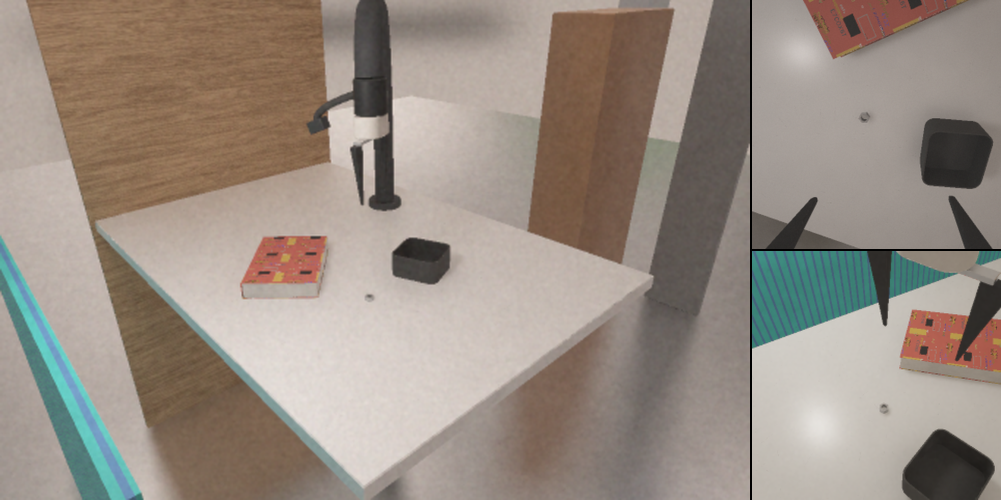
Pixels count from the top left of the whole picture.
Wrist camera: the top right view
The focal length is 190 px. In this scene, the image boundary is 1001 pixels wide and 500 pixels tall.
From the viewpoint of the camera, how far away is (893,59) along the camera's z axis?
282 mm

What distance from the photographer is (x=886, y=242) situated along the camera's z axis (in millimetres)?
452

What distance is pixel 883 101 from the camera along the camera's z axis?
0.313 meters

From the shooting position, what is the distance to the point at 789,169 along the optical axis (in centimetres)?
40.0

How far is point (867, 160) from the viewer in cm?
36.6
